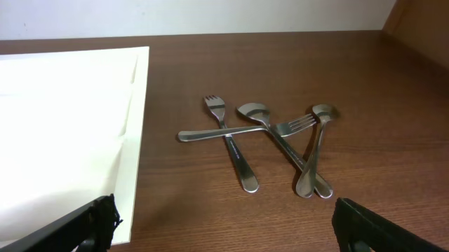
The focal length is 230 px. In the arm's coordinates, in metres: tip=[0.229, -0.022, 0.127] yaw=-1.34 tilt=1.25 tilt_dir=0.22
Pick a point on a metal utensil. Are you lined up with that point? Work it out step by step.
Metal utensil: pixel (325, 111)
Going straight down, the gripper lands: below the image
Offset right in the image ~ 0.161 m
Offset up in the image ~ 0.227 m
Image right, in the arm's axes = (cos(yaw), sin(yaw)) = (cos(-1.34), sin(-1.34)) = (0.229, -0.973)
Image up, in the arm's axes = (-sin(yaw), cos(yaw)) = (0.973, 0.229)
Move = offset right * image right + offset up * image up = 0.161 * (0.229, -0.973) + 0.227 * (0.973, 0.229) = (0.258, -0.105) m
New position = tip + move = (0.229, -0.022) + (0.258, -0.105) = (0.487, -0.127) m
Distance to move = sqrt(0.258**2 + (-0.105)**2) = 0.279 m
Lined up (within 0.02 m)? 0.279 >= 0.02, so no
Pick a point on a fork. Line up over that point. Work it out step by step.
Fork: pixel (214, 101)
Going straight down, the gripper lands: below the image
Offset right in the image ~ -0.011 m
Offset up in the image ~ 0.243 m
Image right, in the arm's axes = (cos(yaw), sin(yaw)) = (cos(-1.34), sin(-1.34)) = (0.229, -0.973)
Image up, in the arm's axes = (-sin(yaw), cos(yaw)) = (0.973, 0.229)
Move = offset right * image right + offset up * image up = -0.011 * (0.229, -0.973) + 0.243 * (0.973, 0.229) = (0.234, 0.066) m
New position = tip + move = (0.229, -0.022) + (0.234, 0.066) = (0.463, 0.044) m
Distance to move = sqrt(0.234**2 + 0.066**2) = 0.243 m
Lined up before the move (within 0.02 m)? 0.243 >= 0.02, so no
